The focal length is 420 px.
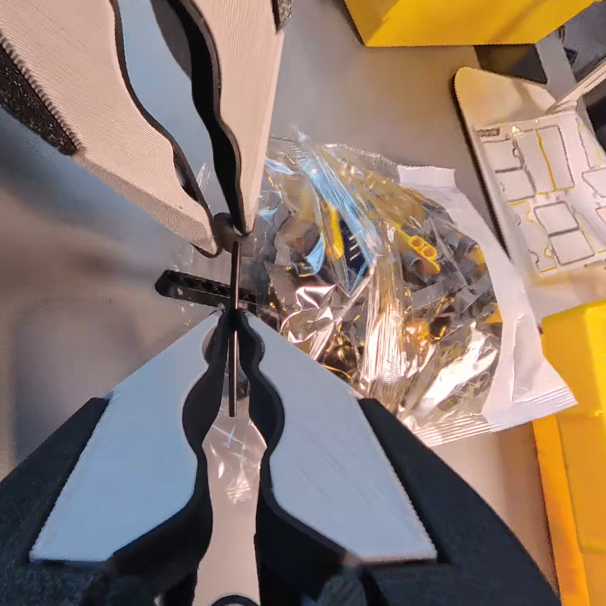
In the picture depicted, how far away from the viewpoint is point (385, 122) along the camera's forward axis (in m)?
0.312

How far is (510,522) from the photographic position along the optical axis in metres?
0.261

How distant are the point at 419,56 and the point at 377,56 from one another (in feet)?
0.163

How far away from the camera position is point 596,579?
241 millimetres

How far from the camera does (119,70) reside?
0.100m

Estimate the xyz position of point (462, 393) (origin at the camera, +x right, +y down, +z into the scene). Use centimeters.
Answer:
(7.7, 4.8, 21.9)

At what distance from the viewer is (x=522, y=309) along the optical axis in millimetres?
251

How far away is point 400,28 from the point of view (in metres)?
0.320

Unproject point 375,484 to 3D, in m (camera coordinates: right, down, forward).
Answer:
(0.012, 0.033, 0.074)

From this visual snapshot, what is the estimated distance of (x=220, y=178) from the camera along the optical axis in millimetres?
142

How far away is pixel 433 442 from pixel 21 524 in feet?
0.655

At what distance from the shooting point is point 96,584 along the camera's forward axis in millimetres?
51

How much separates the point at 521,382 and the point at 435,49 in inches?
10.89

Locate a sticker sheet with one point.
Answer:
(550,194)
